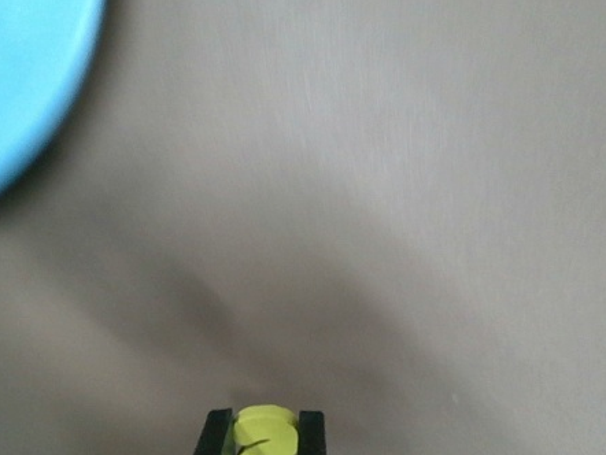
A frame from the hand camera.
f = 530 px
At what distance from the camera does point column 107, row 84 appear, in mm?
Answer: approximately 191 mm
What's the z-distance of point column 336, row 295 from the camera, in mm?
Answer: approximately 197 mm
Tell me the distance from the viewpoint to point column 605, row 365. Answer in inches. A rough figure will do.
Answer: approximately 8 in
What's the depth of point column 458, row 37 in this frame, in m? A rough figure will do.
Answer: approximately 0.19 m
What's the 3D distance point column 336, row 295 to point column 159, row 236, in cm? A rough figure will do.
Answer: approximately 7 cm
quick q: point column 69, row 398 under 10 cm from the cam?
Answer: no
